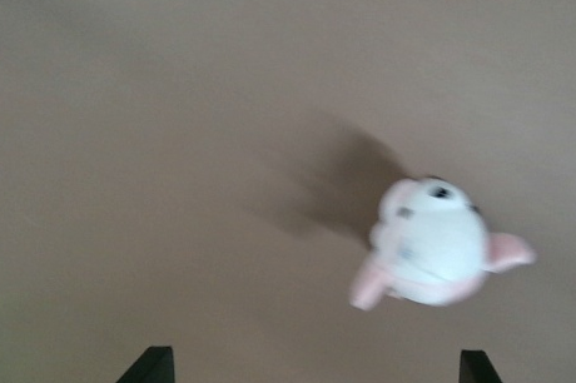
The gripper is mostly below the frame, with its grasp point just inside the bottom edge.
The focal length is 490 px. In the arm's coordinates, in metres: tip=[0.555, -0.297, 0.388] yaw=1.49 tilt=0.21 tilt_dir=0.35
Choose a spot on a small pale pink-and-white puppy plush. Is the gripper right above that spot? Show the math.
Small pale pink-and-white puppy plush: pixel (435, 245)
Spot straight below the gripper: (307, 157)
Gap right in the image ≈ 0.108 m
Gap up in the image ≈ -0.052 m
Image right, in the arm's axes = (cos(yaw), sin(yaw)) = (cos(1.49), sin(1.49)) = (0.081, 0.997)
Image up, in the arm's axes = (-sin(yaw), cos(yaw)) = (-0.997, 0.081)
Move = gap right * image right + gap up * image up = 0.108 * (0.081, 0.997) + (-0.052) * (-0.997, 0.081) = (0.061, 0.103) m
Goal = tip + move = (0.555, -0.297) + (0.061, 0.103) = (0.616, -0.194) m
Length of the move = sqrt(0.061^2 + 0.103^2) = 0.120 m
Lined up (within 0.02 m)? 0.120 >= 0.02, so no
